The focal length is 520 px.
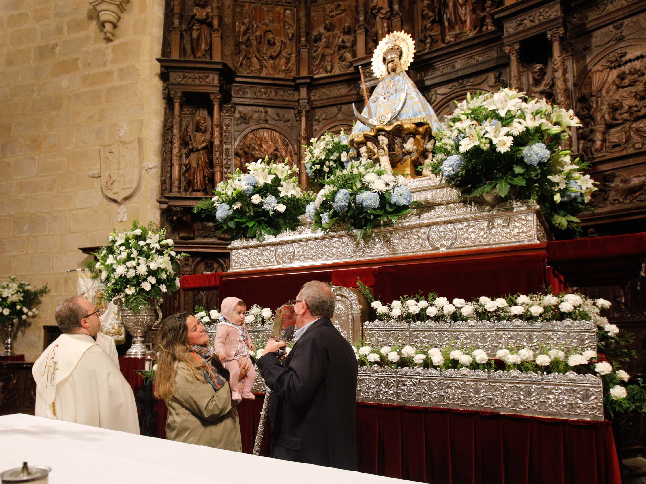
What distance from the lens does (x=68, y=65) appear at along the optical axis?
35.4ft

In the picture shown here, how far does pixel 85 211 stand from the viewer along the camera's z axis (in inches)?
402

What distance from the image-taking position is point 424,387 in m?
3.67

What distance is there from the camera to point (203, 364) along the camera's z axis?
11.0 ft

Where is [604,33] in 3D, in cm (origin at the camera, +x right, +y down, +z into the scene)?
(381, -283, 688)

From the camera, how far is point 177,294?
9.11 m

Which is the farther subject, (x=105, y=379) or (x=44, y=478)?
(x=105, y=379)

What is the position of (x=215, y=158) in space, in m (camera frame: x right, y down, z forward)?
(-1.91, -1.49, 9.38)

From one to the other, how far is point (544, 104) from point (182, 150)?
22.3 feet

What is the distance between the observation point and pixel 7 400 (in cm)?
849

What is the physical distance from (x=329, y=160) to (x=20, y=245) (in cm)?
754

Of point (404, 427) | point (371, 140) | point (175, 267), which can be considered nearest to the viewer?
point (404, 427)

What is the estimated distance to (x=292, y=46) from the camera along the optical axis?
10.1m

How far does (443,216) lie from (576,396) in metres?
1.92

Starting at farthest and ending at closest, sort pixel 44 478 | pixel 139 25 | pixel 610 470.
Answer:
1. pixel 139 25
2. pixel 610 470
3. pixel 44 478

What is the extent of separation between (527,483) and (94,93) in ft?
33.7

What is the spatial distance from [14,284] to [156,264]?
4.80 meters

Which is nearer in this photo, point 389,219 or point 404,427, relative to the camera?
point 404,427

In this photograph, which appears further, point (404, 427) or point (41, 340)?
point (41, 340)

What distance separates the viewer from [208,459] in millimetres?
1781

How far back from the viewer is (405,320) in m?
4.08

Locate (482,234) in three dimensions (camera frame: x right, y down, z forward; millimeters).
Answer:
(1329, -64, 4280)

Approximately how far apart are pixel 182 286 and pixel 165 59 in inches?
202
